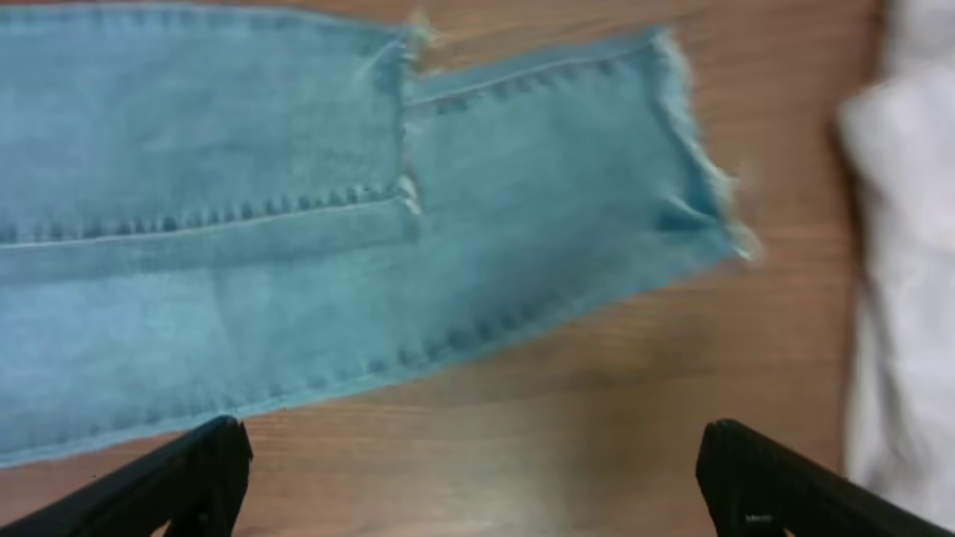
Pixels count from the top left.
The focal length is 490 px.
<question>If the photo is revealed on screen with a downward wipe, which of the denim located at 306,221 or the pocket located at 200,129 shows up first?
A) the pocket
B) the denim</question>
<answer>A</answer>
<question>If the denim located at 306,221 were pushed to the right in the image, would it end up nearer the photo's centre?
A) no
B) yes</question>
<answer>B</answer>
